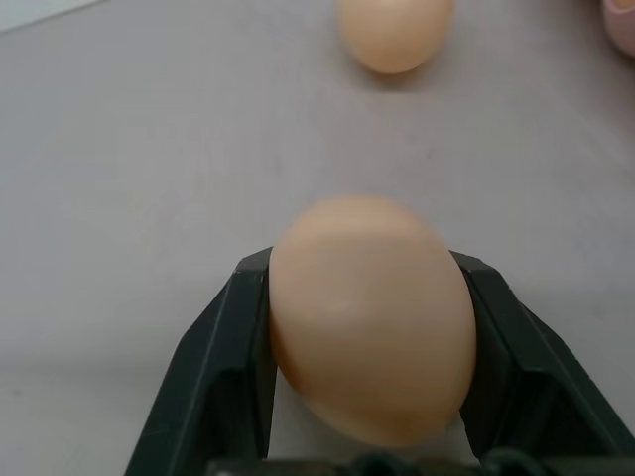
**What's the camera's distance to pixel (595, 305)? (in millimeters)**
93 millimeters

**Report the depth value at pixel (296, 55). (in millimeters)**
148 millimeters

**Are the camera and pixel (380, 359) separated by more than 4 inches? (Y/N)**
N

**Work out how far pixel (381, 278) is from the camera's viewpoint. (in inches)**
2.6 inches

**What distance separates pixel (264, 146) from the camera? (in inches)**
5.1 inches

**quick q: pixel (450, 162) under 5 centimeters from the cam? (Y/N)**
N

